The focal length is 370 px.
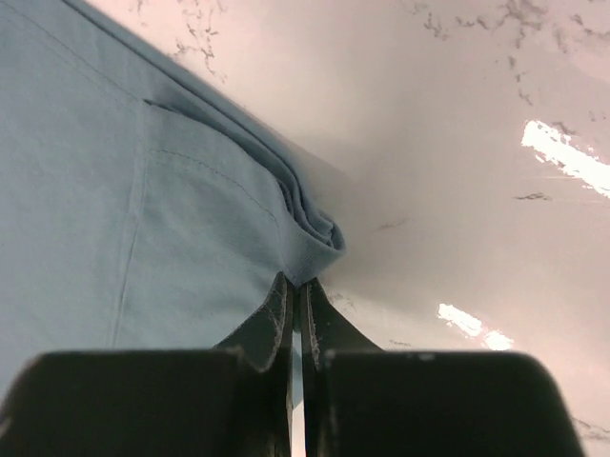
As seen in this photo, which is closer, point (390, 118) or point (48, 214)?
point (390, 118)

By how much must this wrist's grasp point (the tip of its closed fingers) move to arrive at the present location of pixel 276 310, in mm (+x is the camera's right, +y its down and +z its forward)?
(-5, 2, -47)

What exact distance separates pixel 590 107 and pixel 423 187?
1.97 inches

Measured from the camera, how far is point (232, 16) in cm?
13.3

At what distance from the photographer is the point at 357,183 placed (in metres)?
0.135

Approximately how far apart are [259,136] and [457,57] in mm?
72

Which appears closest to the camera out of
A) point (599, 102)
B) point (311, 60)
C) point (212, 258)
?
point (599, 102)

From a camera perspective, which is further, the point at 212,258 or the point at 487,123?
the point at 212,258

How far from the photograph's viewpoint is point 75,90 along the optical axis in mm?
170

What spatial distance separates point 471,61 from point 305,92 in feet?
0.177

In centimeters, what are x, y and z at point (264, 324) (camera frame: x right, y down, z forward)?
(-1.0, 2.4, 9.3)

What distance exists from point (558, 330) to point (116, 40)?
20.2cm

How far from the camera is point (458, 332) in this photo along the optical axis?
139 mm

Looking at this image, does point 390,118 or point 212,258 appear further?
point 212,258

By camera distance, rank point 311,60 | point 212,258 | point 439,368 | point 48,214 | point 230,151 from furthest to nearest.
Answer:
point 48,214 > point 212,258 > point 230,151 > point 311,60 > point 439,368

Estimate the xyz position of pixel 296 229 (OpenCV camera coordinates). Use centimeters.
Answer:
(-0.2, 0.0, 14.3)

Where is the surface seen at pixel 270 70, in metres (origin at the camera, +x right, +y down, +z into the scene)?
(-0.012, -0.057, 0.134)

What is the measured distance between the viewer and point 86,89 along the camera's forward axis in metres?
0.168

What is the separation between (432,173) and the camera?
0.409 feet

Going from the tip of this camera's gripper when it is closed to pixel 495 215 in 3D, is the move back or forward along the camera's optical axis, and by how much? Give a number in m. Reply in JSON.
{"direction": "back", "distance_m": 0.028}

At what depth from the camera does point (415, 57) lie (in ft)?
0.379

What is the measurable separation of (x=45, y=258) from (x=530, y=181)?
0.831 feet

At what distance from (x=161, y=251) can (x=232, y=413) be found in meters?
0.162

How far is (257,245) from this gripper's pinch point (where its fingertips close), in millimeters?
24

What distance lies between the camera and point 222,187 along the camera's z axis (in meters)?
0.156

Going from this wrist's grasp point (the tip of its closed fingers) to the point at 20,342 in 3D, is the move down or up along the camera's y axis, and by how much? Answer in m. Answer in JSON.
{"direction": "down", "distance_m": 0.061}

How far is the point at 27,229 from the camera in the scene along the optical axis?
0.220 m
